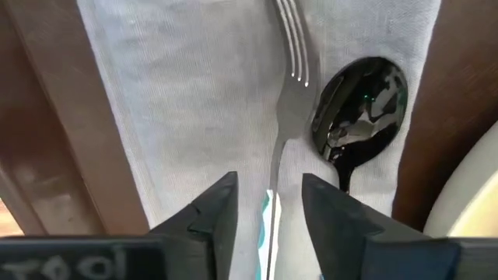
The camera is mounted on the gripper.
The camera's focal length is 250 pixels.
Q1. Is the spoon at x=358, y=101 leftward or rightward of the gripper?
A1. Right

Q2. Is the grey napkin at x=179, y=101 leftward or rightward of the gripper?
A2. Left

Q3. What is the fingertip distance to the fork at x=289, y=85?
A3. Roughly 1.7 inches

